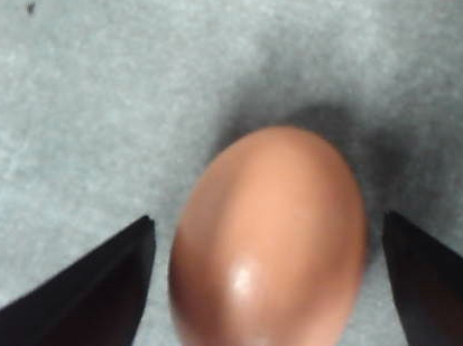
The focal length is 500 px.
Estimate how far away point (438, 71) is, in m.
0.132
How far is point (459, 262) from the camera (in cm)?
9.5
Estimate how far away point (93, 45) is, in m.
0.151
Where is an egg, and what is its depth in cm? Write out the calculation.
Position in the image: (266, 268)
Opposite edges: (170, 253), (364, 253)
Span in the image = 364 - 170 = 194 px
Real span ≈ 4.2 cm
Depth = focal length * real span / span in the image = 500 * 4.2 / 194 = 10.8 cm
